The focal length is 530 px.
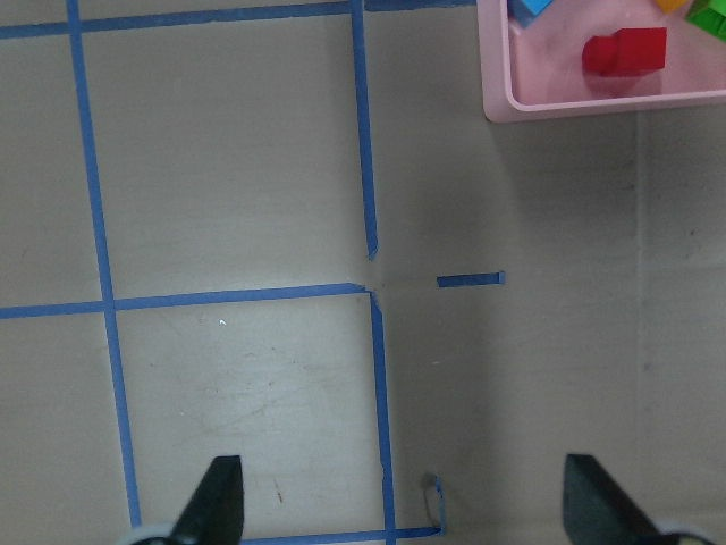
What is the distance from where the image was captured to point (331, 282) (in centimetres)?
48.3

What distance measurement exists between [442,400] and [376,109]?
27.3 centimetres

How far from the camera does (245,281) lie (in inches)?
18.98

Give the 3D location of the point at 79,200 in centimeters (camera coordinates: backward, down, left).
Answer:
(-47.0, -6.3, 25.9)

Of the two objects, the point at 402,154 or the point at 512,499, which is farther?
the point at 512,499

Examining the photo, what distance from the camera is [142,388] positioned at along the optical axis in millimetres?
496

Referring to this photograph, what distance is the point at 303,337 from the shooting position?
490mm

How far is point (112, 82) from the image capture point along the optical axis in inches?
17.90

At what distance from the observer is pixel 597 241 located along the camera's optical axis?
48.1 cm

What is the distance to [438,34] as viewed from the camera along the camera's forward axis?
45.1 centimetres

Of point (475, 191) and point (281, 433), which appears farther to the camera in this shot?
point (281, 433)

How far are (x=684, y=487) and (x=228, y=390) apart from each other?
454 mm

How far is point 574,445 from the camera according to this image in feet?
1.674

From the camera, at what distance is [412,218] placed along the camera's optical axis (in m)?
0.476

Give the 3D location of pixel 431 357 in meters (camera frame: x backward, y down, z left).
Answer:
(-0.495, 0.080, -0.055)

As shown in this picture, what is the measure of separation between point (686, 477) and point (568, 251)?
0.258m

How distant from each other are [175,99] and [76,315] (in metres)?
0.215

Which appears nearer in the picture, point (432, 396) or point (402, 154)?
point (402, 154)

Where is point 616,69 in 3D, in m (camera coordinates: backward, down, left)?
(-0.440, -0.168, -0.203)

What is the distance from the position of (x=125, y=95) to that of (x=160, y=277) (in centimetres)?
16.0

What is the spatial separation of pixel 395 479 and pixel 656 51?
0.443 meters
